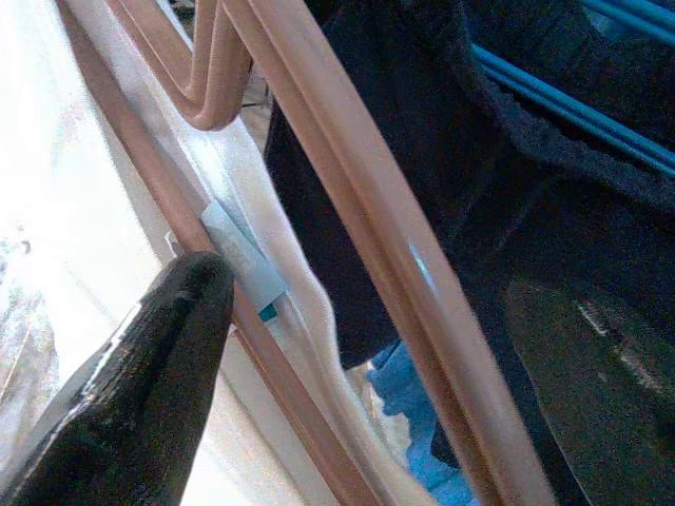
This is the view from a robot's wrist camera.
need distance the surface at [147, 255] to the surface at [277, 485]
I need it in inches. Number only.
3.0

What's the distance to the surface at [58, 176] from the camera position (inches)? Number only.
5.2

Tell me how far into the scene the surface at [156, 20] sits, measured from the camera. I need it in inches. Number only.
3.6

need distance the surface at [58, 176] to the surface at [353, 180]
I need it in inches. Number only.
4.5

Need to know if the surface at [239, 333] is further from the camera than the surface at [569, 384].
yes

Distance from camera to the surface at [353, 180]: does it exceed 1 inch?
yes

